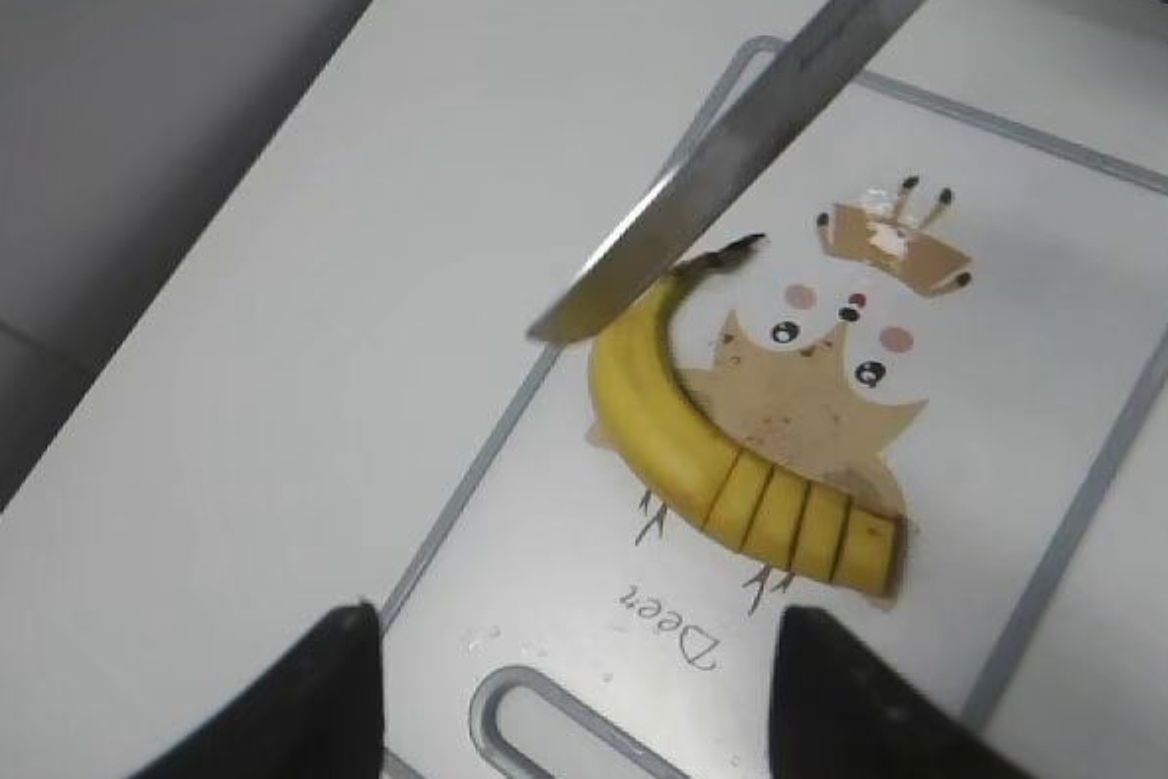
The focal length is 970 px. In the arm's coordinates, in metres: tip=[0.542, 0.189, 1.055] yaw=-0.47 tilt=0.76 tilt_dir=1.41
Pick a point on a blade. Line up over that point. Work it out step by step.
Blade: at (869, 8)
Going straight down, the gripper lands at: (760, 754)
Error right in the picture ≈ 0.043 m
Error up in the picture ≈ 0.090 m
Picture right, in the arm's axes = (cos(yaw), sin(yaw)) = (cos(-0.47), sin(-0.47)) = (0.892, -0.453)
Picture up, in the arm's axes = (-sin(yaw), cos(yaw)) = (0.453, 0.892)
Move = error right × picture right + error up × picture up = 0.043 × (0.892, -0.453) + 0.090 × (0.453, 0.892) = (0.079, 0.061) m
Target = tip + move = (0.542, 0.189) + (0.079, 0.061) = (0.621, 0.250) m
Length of the move = √(0.079² + 0.061²) = 0.100 m
Lined up before the move (within 0.02 m)? 0.100 ≥ 0.02, so no
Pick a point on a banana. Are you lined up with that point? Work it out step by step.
Banana: at (794, 521)
Going straight down, the gripper lands at: (760, 754)
Error right in the picture ≈ 0.021 m
Error up in the picture ≈ 0.081 m
Picture right, in the arm's axes = (cos(yaw), sin(yaw)) = (cos(-0.47), sin(-0.47)) = (0.892, -0.453)
Picture up, in the arm's axes = (-sin(yaw), cos(yaw)) = (0.453, 0.892)
Move = error right × picture right + error up × picture up = 0.021 × (0.892, -0.453) + 0.081 × (0.453, 0.892) = (0.055, 0.063) m
Target = tip + move = (0.542, 0.189) + (0.055, 0.063) = (0.597, 0.252) m
Length of the move = √(0.055² + 0.063²) = 0.084 m
Lined up (within 0.02 m)? 0.084 ≥ 0.02, so no
